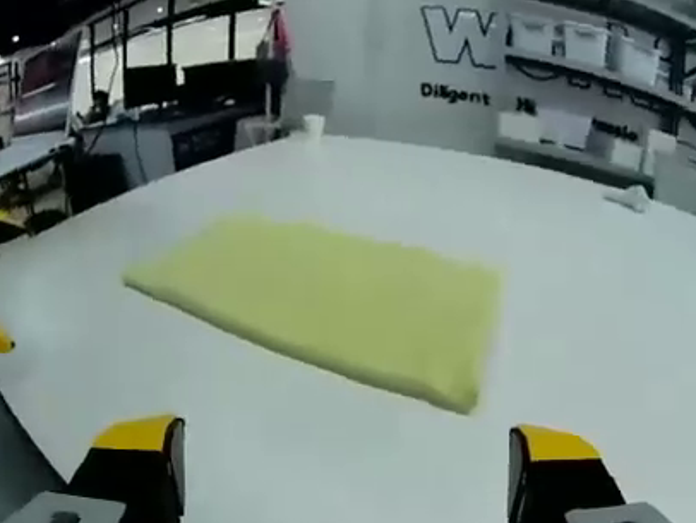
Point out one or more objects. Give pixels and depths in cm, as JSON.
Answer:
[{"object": "garment", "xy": [323, 300], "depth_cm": 33.5}, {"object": "small white cup", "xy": [312, 126], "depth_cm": 106.3}]

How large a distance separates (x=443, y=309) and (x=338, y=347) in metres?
0.108

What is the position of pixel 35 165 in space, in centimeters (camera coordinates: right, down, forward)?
(-60.0, -18.6, 48.6)

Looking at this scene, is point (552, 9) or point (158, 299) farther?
point (552, 9)

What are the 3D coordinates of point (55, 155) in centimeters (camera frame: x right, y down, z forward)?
(-56.8, -20.8, 51.5)

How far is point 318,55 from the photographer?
2.410m

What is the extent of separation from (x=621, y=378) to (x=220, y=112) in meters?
2.593

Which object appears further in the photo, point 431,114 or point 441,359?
point 431,114

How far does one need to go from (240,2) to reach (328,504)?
422.1 cm

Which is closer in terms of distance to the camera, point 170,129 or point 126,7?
point 170,129

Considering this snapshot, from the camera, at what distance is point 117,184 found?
223.8cm

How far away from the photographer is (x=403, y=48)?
7.850 feet

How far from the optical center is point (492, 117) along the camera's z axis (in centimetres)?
238.7

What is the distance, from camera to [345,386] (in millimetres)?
247

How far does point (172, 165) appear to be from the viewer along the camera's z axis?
2051 mm

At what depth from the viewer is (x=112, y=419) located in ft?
0.637

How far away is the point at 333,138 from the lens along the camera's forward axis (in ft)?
3.818

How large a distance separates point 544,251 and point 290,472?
43.6 centimetres
